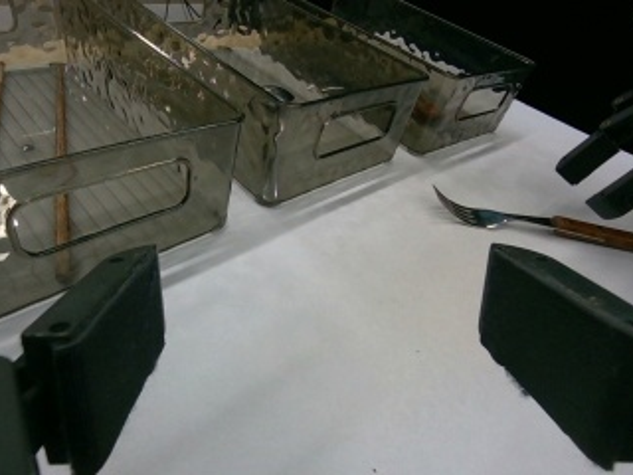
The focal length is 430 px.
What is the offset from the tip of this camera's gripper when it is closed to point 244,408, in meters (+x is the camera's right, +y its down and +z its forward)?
(-0.034, 0.068, 0.073)

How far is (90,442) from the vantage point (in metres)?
0.063

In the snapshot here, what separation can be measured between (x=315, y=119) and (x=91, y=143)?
16.4 cm

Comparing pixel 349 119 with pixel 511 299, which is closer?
pixel 511 299

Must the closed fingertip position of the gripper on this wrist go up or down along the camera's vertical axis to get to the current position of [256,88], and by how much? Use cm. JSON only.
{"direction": "up", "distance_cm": 9.7}

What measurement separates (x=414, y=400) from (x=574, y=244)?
225mm

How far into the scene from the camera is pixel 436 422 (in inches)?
8.10

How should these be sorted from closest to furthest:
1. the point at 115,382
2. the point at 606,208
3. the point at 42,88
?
the point at 115,382 < the point at 606,208 < the point at 42,88

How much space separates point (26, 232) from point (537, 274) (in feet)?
0.780

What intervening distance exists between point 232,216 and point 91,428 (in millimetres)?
223

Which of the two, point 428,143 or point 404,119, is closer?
point 404,119

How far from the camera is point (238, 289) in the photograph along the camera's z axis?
236mm

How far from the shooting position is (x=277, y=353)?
21.2 centimetres

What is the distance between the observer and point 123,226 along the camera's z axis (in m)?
0.206

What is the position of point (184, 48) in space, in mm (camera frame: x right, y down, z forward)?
(-92, -131, 292)

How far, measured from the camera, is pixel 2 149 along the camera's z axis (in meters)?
0.270

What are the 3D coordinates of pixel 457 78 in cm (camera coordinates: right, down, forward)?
(11.4, -13.0, 35.7)

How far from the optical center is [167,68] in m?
0.259

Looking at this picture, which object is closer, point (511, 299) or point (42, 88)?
point (511, 299)

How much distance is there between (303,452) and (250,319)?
70 millimetres

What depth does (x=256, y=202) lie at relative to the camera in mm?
297

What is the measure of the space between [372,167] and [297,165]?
105 millimetres

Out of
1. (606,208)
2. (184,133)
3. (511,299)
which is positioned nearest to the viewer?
(511,299)

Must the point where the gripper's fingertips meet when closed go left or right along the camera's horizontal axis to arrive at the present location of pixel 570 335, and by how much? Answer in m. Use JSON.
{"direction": "right", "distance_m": 0.044}

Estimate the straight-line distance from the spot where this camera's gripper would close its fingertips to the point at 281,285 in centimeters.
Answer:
13.5

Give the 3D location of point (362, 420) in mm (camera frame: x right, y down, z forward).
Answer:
(21, 84, 197)

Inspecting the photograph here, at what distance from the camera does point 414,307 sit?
0.848ft
